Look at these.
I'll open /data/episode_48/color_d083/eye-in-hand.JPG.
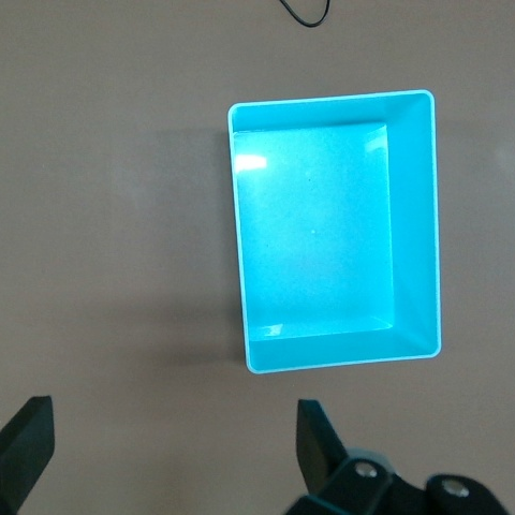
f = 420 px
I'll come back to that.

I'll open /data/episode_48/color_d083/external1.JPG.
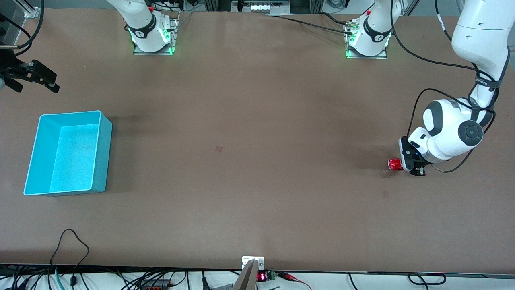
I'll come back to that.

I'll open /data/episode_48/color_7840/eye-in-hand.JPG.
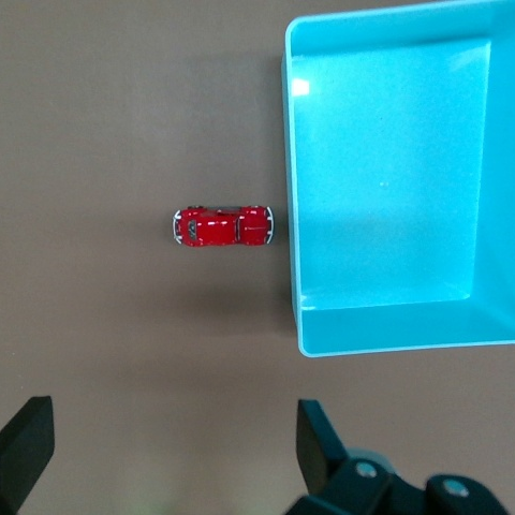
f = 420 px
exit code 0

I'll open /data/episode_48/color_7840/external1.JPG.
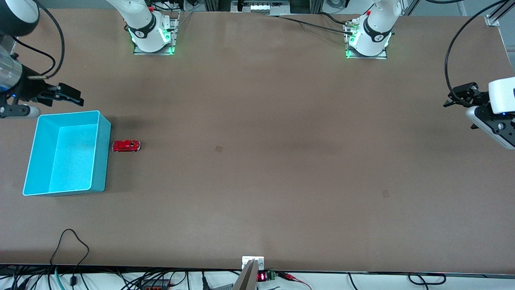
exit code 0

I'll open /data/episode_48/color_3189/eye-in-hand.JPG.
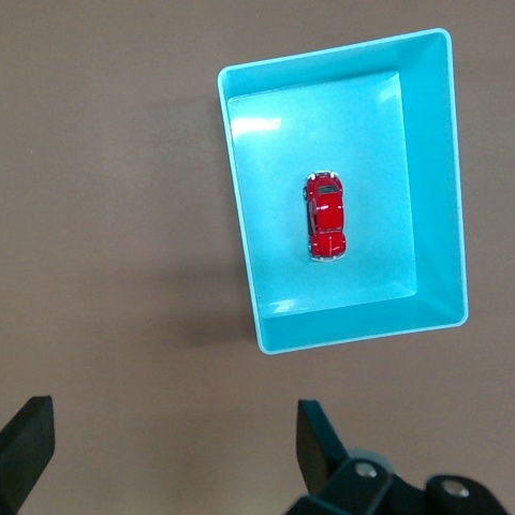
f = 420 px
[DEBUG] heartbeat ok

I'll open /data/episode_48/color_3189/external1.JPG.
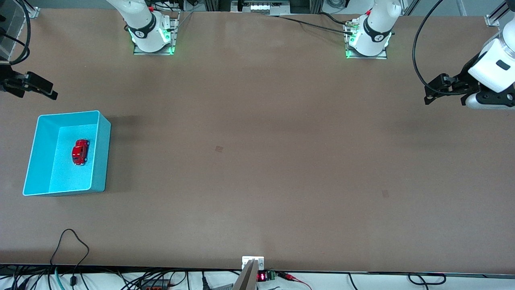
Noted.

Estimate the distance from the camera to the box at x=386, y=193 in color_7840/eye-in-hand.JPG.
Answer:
482 mm
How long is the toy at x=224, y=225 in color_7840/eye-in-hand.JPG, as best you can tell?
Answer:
115 mm
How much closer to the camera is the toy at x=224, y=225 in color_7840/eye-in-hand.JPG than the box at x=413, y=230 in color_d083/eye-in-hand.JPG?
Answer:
80 mm
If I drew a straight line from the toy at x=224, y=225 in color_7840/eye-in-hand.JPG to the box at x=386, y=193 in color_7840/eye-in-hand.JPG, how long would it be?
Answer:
195 mm
